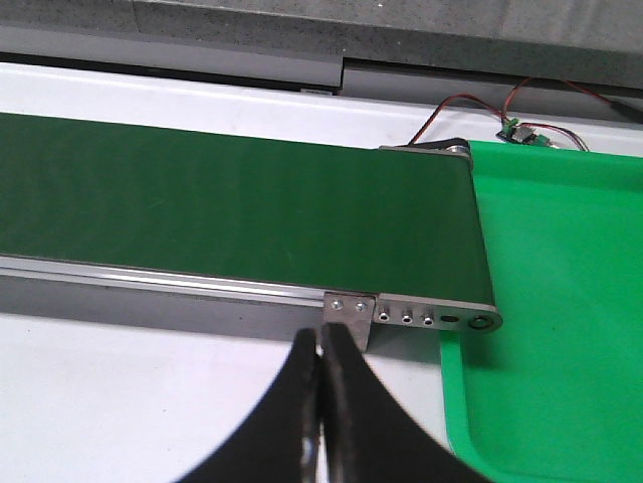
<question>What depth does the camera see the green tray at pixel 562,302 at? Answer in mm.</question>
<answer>379 mm</answer>
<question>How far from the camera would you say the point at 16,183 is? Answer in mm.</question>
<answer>355 mm</answer>
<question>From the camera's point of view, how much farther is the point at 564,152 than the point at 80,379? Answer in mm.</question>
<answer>98 mm</answer>
